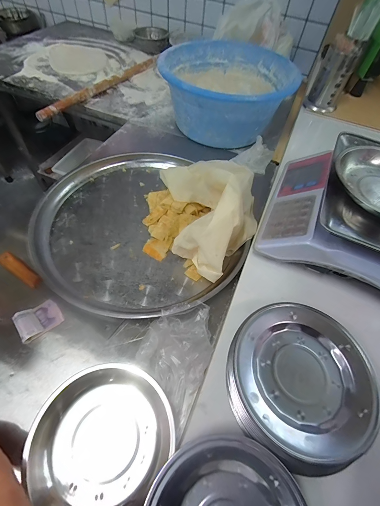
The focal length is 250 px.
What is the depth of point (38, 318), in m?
0.49
